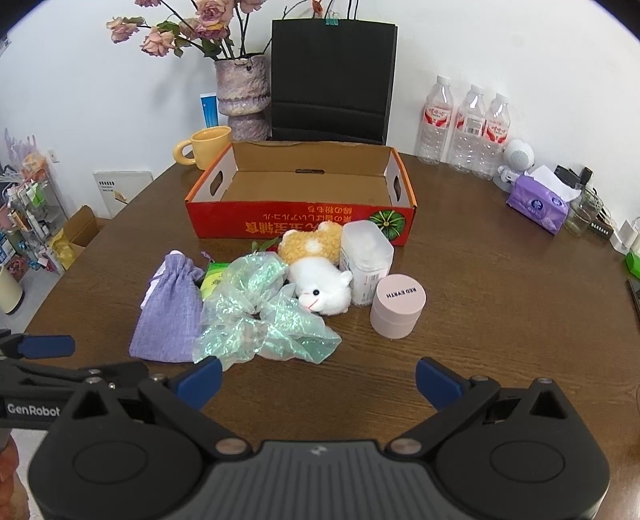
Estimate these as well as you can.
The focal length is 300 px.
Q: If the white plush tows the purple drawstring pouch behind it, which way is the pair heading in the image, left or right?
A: Right
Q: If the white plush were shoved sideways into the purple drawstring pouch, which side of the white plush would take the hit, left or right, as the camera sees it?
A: Left
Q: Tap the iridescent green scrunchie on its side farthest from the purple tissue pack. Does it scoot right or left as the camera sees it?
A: Right
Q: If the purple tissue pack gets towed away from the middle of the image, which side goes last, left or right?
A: Left
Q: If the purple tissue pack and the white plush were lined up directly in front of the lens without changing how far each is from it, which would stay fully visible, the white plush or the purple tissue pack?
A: The white plush
